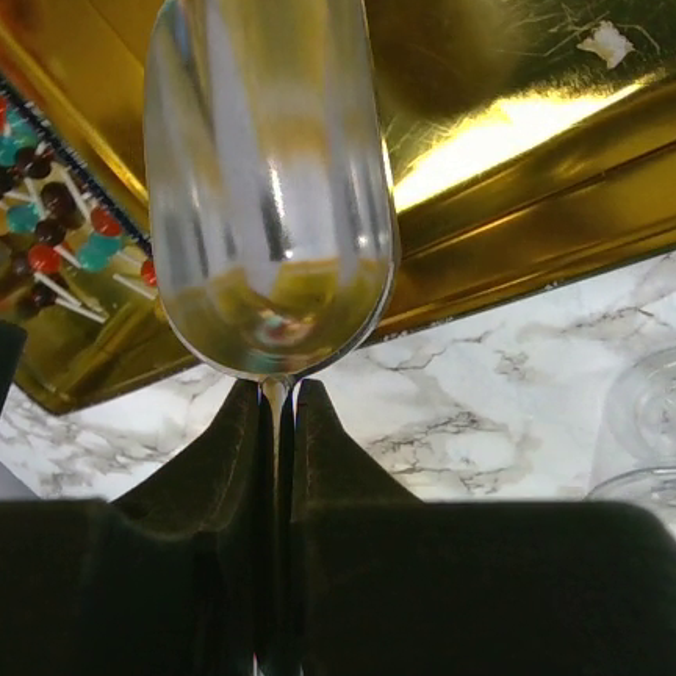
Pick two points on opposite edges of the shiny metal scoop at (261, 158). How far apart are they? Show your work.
Physical span ≈ 5.4 cm
Edges: (147, 169), (385, 147)
Apparent span = √((385 - 147)² + (169 - 147)²) = 239 px
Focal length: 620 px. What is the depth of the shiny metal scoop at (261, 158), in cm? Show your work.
Distance from the camera = focal length × physical span / apparent span = 620 × 5.4 / 239 = 14.0 cm
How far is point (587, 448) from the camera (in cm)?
25.0
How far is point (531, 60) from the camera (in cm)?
16.0
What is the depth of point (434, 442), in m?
0.290
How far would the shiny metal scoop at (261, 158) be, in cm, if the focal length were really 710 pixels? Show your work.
Distance from the camera = focal length × physical span / apparent span = 710 × 5.4 / 239 = 16.0 cm
